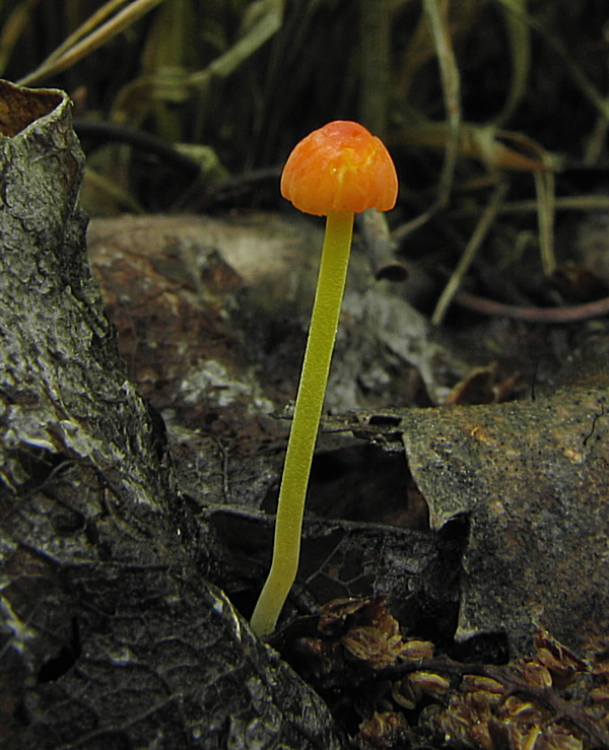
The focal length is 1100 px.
The vector from the yellow mushroom stem at (307,421) to the mushroom at (333,194) has a length of 15 millimeters.
From one end to the other, the mushroom at (333,194) is roughly 31 millimeters.
Tip to tip, the yellow mushroom stem measures about 27 millimeters.
